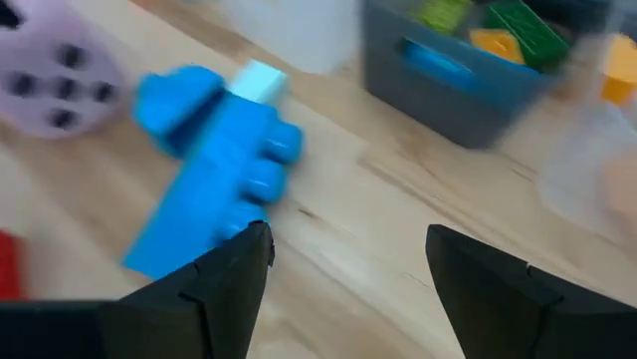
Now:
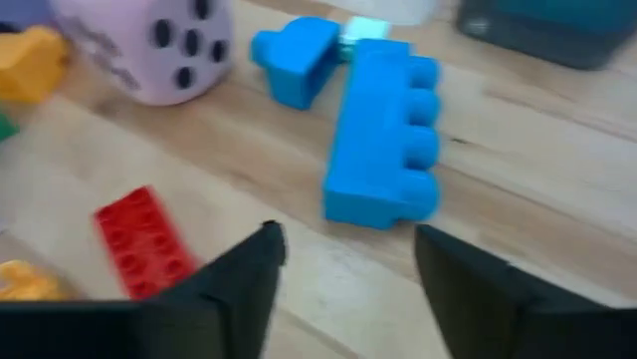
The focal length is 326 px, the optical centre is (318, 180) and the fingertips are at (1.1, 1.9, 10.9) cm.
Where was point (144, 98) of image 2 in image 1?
[29, 131]
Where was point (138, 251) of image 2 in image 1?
out of view
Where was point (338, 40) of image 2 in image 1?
[226, 89]
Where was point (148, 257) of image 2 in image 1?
out of view
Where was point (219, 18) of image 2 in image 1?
[99, 65]
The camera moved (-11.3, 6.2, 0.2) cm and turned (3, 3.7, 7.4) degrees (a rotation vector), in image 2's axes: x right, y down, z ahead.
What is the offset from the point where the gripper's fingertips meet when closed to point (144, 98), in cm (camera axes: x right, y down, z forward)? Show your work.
Match in image 1: (29, 131)
Lens distortion: small
Without the rotation = (29, 131) rotated by (-3, -3.7, -7.4) degrees = (-13, 187)
Disparity in x = -13 - 144 = -157 px
Pixels from centre = -13 - 318 = -331 px
Depth = (focal length × move right - pixels from centre × move ahead) / disparity = (326 × (-11.3) - (-331) × 0.2) / (-157) = (-3683.8 - (-66.2)) / (-157) = -3617.6 / (-157) = 23.0 cm
Right of the camera ≈ -12.4 cm
Down from the camera ≈ -5.9 cm
Offset = (right, down, depth) - fingertips = (-12.4, -5.9, 23.0) - (1.1, 1.9, 10.9) = (-13.5, -7.8, 12.1) cm
Is that point where the fingertips would close? no
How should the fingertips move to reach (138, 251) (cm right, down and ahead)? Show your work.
Match in image 1: out of view, so can't triangulate
Depth ≈ 15.6 cm
Right of the camera = (x - centre x) × depth / focal length = (138 - 318) × 15.6 / 326 = -8.6 cm
Down from the camera = (y - centre y) × depth / focal length = (251 - 180) × 15.6 / 326 = 3.4 cm
Offset = (right, down, depth) - fingertips = (-8.6, 3.4, 15.6) - (1.1, 1.9, 10.9) = (-9.7, 1.5, 4.7) cm
Is that point where the fingertips would close? no
